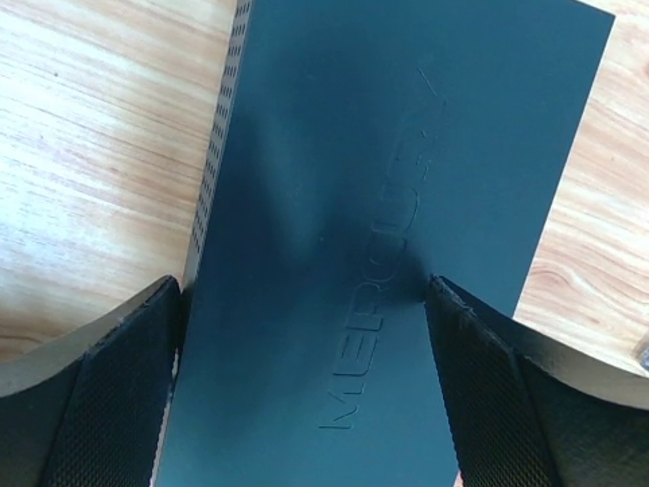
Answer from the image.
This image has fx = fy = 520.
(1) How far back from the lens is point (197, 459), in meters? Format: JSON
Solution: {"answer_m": 0.142}
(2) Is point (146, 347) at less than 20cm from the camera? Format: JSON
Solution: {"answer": true}
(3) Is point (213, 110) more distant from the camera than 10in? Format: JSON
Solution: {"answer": false}
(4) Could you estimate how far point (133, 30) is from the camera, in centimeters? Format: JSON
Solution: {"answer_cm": 13.3}
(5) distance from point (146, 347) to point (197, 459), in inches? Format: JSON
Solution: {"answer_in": 1.8}
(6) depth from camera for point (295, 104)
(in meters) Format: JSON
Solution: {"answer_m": 0.123}
